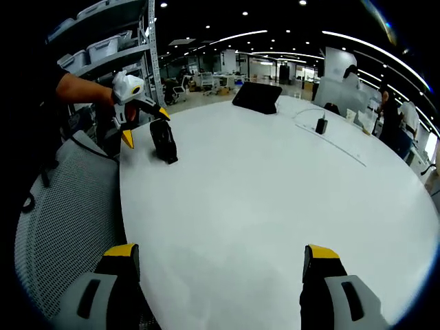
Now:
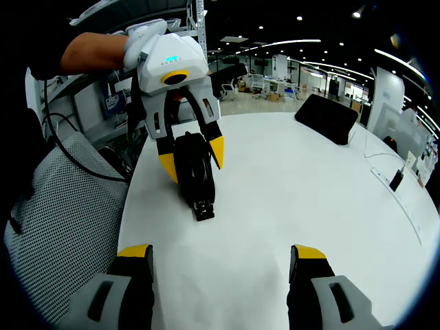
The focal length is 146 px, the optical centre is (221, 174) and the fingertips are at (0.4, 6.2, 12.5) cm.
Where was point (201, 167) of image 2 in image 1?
[167, 133]
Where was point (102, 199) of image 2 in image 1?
[103, 175]
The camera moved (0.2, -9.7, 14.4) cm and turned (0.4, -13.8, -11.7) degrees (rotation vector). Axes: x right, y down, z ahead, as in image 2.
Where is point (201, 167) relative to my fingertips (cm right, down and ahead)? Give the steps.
Same point in image 1: (167, 133)
Lens distortion: too large to triangulate
Depth by eye: about 18.0 cm
Right of the camera = (x - centre x) * depth / focal length = (201 - 221) * 18.0 / 146 = -2.5 cm
Down from the camera = (y - centre y) * depth / focal length = (167 - 174) * 18.0 / 146 = -0.9 cm
Offset = (right, down, depth) - fingertips = (-2.5, -0.9, 18.0) - (0.4, 6.2, 12.5) = (-2.9, -7.1, 5.5) cm
Is that point where the fingertips would close? no
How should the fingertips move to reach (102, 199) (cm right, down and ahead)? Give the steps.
Same point in image 1: (103, 175)
Lens distortion: significant, but it mostly cancels in the depth
Without the rotation = (103, 175) rotated by (-0.4, 13.8, 11.7) degrees = (154, 158)
Parallax in x = 154 - 102 = 52 px
Pixels from centre = 154 - 221 = -67 px
Depth = (focal length * move right - pixels from centre * move ahead) / parallax = (146 * 0.2 - (-67) * 14.4) / 52 = (29.2 - (-964.8)) / 52 = 994 / 52 = 19.1 cm
Right of the camera: about -21.0 cm
Down from the camera: about 4.5 cm
Offset = (right, down, depth) - fingertips = (-21.0, 4.5, 19.1) - (0.4, 6.2, 12.5) = (-21.4, -1.7, 6.6) cm
Is that point where the fingertips would close? no
